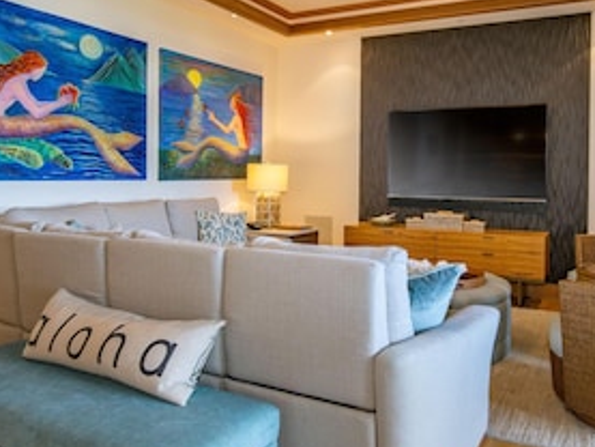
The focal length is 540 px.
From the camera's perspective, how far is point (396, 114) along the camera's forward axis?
5.42m

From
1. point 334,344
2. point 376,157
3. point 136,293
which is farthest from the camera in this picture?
point 376,157

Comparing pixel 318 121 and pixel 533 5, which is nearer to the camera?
pixel 533 5

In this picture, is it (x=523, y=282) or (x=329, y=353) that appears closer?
(x=329, y=353)

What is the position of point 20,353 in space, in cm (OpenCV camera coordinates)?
(-103, 48, 229)

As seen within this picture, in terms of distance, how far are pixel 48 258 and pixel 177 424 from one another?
115cm

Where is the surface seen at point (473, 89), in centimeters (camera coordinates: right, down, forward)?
(173, -131, 502)

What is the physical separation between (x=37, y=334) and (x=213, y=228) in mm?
2459

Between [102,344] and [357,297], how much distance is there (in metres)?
0.90

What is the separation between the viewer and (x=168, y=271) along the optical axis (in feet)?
6.74

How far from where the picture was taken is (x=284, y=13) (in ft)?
17.7

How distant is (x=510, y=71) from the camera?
15.8ft

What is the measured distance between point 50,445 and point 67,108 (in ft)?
9.87

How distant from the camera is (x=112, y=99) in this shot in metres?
4.43

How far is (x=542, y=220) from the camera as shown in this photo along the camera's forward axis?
4.76m

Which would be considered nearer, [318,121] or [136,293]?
[136,293]

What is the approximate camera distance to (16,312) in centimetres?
269

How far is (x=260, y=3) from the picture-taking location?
16.6 ft

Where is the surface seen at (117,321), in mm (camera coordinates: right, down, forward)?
(-595, 322, 2003)

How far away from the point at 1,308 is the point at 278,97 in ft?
13.4

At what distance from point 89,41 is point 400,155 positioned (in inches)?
116

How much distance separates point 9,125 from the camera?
3808 mm

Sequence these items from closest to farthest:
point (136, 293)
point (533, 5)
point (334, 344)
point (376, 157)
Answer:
1. point (334, 344)
2. point (136, 293)
3. point (533, 5)
4. point (376, 157)
